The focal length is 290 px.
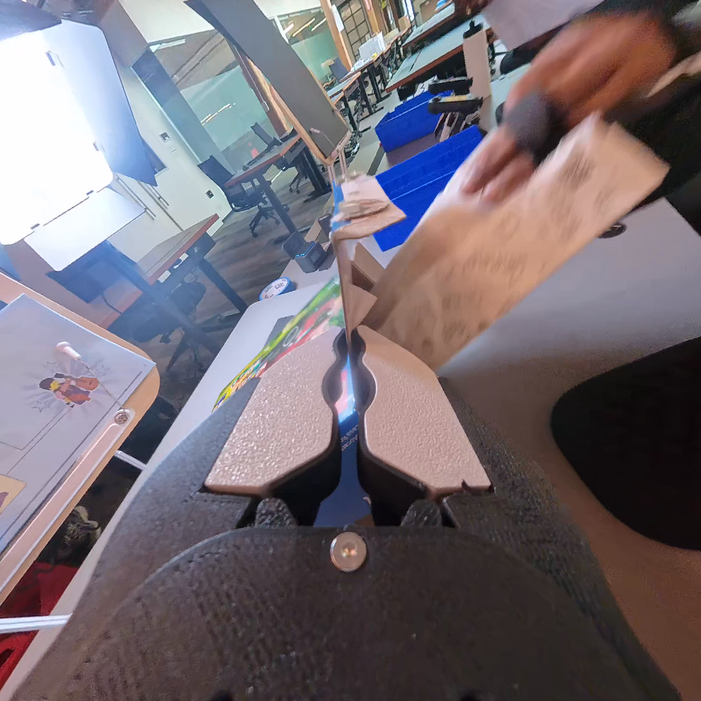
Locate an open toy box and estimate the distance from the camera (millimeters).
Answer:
(302, 322), 303 millimeters

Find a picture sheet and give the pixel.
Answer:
[69,386]

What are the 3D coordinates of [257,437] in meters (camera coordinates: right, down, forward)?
(-0.024, 0.022, 0.075)

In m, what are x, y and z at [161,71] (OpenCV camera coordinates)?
(-2.934, -4.321, 4.558)

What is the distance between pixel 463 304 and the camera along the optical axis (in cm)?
14.0

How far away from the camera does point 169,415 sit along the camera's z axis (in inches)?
72.63

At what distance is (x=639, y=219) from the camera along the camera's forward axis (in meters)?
0.364

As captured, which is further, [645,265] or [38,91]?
[38,91]

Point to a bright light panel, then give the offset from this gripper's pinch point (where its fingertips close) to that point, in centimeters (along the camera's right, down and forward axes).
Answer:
[46,132], offset (-42.6, -29.7, 26.9)

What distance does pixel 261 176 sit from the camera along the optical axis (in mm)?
2915

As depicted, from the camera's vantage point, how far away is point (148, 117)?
4715 mm

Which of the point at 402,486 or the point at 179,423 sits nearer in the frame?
the point at 402,486

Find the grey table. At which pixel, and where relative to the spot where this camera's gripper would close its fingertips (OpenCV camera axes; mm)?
[568, 322], offset (237, -21, 175)

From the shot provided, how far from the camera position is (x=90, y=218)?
0.509 meters

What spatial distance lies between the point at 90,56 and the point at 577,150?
560mm

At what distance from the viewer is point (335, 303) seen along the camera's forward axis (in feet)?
0.894

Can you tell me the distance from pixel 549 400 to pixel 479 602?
28.8cm

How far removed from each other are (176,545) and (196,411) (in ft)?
1.802

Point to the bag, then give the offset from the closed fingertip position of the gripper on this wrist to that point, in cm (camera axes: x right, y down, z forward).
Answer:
[512,246], offset (7.1, -3.6, -1.5)

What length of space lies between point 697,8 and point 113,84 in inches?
22.56

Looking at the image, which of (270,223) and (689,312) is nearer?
(689,312)

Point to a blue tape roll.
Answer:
[279, 289]

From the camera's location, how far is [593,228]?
118 mm
